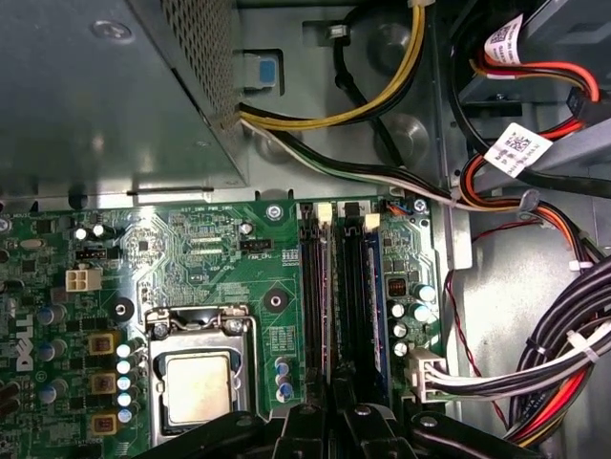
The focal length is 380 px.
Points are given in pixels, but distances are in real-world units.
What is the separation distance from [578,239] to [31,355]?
251 mm

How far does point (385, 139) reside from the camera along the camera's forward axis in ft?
0.656

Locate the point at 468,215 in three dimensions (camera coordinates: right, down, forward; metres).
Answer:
(0.085, -0.010, 0.196)

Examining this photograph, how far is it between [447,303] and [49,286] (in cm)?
19.9

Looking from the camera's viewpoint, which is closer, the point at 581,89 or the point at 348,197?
the point at 581,89

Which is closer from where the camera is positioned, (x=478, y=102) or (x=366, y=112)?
(x=366, y=112)

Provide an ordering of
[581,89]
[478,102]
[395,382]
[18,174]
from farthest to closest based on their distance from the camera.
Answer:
[478,102] > [395,382] > [18,174] > [581,89]

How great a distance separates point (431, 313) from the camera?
18.2 cm

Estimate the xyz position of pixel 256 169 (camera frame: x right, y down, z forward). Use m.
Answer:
(-0.025, -0.034, 0.199)

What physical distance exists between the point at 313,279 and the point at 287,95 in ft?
0.329

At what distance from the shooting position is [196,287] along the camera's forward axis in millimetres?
184

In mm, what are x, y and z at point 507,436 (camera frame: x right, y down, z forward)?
(75, 74, 138)

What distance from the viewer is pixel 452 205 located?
18.0 centimetres

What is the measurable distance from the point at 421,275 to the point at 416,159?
0.206 feet

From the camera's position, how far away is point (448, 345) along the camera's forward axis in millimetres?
195

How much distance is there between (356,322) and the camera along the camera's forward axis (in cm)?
17.5

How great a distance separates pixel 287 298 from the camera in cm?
18.5

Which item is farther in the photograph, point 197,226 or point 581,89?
point 197,226

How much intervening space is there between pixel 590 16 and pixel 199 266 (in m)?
0.182

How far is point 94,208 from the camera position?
0.193m

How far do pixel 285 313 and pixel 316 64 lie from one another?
0.437 ft

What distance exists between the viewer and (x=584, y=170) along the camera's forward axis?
0.124m

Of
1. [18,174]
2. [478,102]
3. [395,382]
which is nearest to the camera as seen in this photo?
[18,174]
